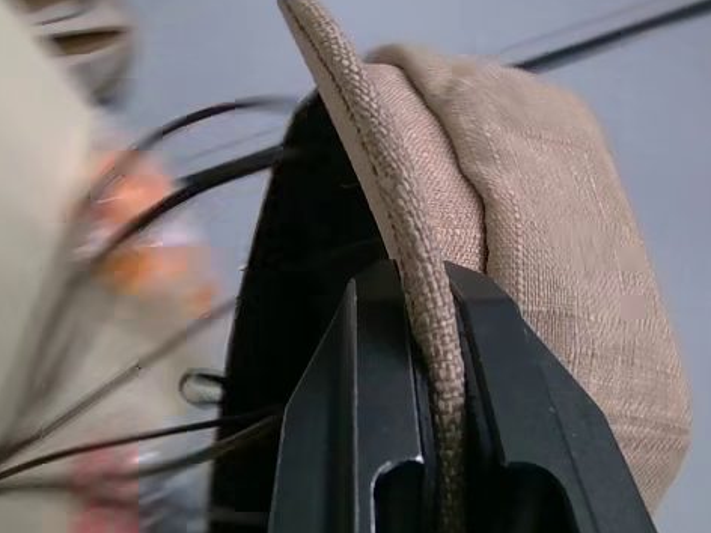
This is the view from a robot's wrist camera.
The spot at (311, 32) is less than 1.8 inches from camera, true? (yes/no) no
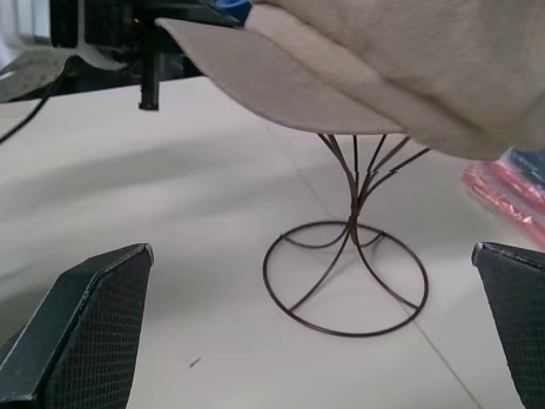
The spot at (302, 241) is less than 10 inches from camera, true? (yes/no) no
